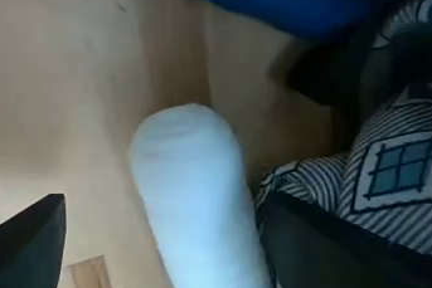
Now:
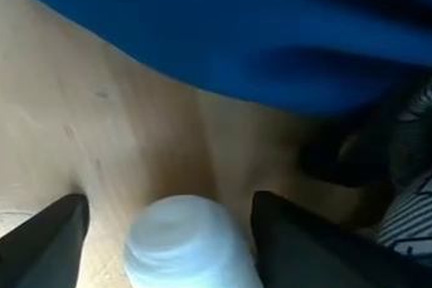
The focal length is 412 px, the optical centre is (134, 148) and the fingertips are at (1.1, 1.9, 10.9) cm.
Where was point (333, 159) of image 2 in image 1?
[317, 74]
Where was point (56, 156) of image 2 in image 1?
[73, 66]
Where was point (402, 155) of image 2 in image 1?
[370, 87]
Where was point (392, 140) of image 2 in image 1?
[365, 67]
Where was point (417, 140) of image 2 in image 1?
[385, 68]
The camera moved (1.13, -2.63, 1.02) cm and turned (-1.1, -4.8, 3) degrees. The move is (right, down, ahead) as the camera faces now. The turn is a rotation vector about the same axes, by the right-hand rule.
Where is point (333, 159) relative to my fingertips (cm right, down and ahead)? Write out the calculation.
In image 1: (317, 74)
Lens distortion: small
Without the rotation = (317, 74) rotated by (1.1, 4.8, -3) degrees = (356, 52)
Disparity in y = 52 − 159 = -107 px
Pixels from centre = 52 − 148 = -96 px
Depth = (focal length × move down − pixels from centre × move ahead) / disparity = (412 × (-2.63) − (-96) × 1.02) / (-107) = (-1083.56 − (-97.92)) / (-107) = -985.64 / (-107) = 9.2 cm
Right of the camera = (x − centre x) × depth / focal length = (333 − 134) × 9.2 / 412 = 4.4 cm
Down from the camera = (y − centre y) × depth / focal length = (159 − 148) × 9.2 / 412 = 0.2 cm
Offset = (right, down, depth) − fingertips = (4.4, 0.2, 9.2) − (1.1, 1.9, 10.9) = (3.3, -1.7, -1.7) cm
Would the fingertips close on that exact spot? no
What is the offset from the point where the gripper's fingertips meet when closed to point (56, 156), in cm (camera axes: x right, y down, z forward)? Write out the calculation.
In image 1: (73, 66)
Lens distortion: small
Without the rotation = (73, 66) rotated by (1.1, 4.8, -3) degrees = (103, 61)
Disparity in y = 61 − 156 = -95 px
Pixels from centre = 61 − 148 = -87 px
Depth = (focal length × move down − pixels from centre × move ahead) / disparity = (412 × (-2.63) − (-87) × 1.02) / (-95) = (-1083.56 − (-88.74)) / (-95) = -994.82 / (-95) = 10.5 cm
Right of the camera = (x − centre x) × depth / focal length = (56 − 134) × 10.5 / 412 = -2.0 cm
Down from the camera = (y − centre y) × depth / focal length = (156 − 148) × 10.5 / 412 = 0.2 cm
Offset = (right, down, depth) − fingertips = (-2.0, 0.2, 10.5) − (1.1, 1.9, 10.9) = (-3.1, -1.7, -0.4) cm
Would the fingertips close on that exact spot? maybe
